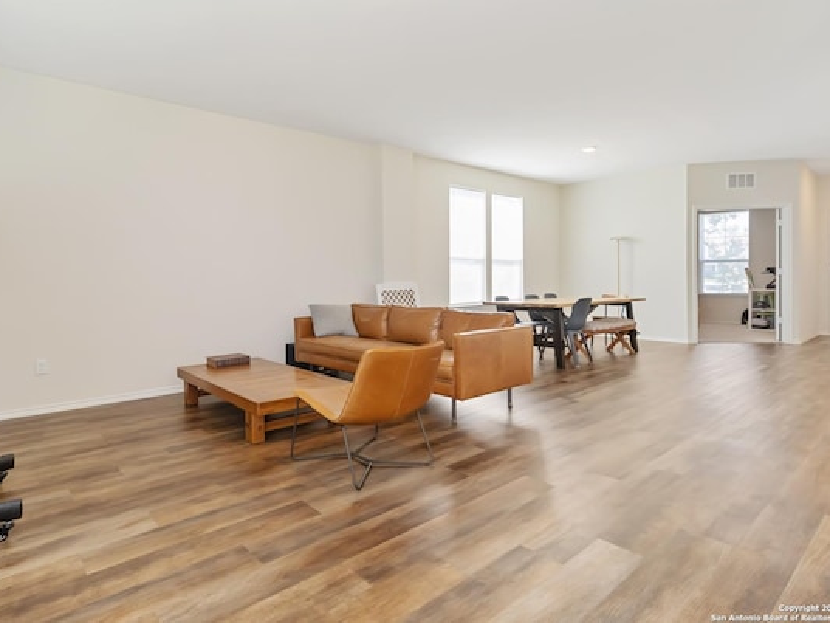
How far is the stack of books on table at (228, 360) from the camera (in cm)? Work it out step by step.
Opposite edges: (206, 363), (251, 358)
Actual size ≈ 41.2 cm
Size in pixels = √((251 − 206)² + (363 − 358)²) = 45 px
Focal length ≈ 500 px
Depth = focal length × actual size / size in pixels = 500 × 41.2 / 45 = 457.8 cm
